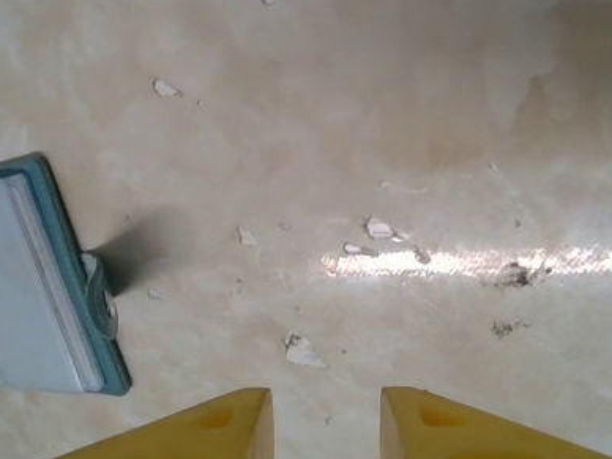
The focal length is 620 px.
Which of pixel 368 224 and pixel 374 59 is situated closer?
pixel 374 59

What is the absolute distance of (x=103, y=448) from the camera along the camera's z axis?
0.074m

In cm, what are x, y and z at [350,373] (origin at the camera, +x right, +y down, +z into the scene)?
(1.5, 4.6, 20.4)

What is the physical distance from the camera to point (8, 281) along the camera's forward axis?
0.266m

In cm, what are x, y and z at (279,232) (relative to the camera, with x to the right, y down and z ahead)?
(-0.8, 0.1, 19.6)

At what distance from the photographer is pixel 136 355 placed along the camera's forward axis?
0.258 meters

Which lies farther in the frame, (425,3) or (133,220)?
(133,220)

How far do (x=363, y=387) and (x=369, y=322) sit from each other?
0.99 inches

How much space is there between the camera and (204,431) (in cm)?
7.8

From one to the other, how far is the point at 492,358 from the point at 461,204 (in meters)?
0.046

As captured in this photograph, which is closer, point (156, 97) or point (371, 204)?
point (371, 204)

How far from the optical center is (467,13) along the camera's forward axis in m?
0.142

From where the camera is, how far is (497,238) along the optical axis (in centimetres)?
16.1

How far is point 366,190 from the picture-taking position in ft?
0.573

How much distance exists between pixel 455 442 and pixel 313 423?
155 mm

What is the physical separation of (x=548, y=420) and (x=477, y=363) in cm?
2.4

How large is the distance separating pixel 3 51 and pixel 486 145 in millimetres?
181

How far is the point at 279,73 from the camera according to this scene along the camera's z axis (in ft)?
0.571

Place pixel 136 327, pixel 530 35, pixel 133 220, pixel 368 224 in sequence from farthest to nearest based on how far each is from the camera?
pixel 136 327 > pixel 133 220 > pixel 368 224 > pixel 530 35

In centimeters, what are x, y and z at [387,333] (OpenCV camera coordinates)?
(2.5, 3.1, 19.1)

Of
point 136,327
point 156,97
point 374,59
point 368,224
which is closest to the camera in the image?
point 374,59

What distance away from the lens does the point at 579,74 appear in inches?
5.33

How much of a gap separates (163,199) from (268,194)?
4.5 centimetres
